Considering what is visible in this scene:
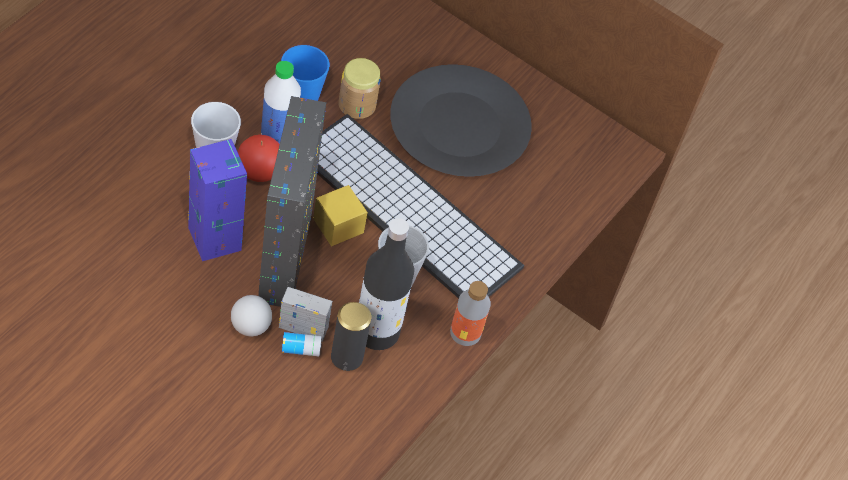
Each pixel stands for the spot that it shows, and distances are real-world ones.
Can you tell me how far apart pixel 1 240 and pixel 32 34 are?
1.488ft

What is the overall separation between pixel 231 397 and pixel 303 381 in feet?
0.390

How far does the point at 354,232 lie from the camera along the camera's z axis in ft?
9.111

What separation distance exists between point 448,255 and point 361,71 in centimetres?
37.2

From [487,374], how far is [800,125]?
1.087 metres

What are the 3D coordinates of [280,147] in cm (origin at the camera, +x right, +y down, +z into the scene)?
(-22.0, -14.2, 249.7)

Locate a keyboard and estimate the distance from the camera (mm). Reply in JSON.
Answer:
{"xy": [415, 203], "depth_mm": 2827}

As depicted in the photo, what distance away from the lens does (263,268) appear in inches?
102.54

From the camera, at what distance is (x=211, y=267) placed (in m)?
2.717

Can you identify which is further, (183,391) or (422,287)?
(422,287)

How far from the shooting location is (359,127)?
2910 millimetres

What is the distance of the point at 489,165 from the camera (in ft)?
9.515

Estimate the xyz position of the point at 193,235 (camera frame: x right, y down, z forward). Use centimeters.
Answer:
(-38.7, -0.8, 273.2)

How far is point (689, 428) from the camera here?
3411mm

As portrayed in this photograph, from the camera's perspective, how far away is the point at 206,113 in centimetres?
280.4

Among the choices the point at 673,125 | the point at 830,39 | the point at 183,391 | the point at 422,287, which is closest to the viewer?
the point at 183,391

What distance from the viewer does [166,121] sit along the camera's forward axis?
2.878m

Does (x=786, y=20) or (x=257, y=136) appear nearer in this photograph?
(x=257, y=136)
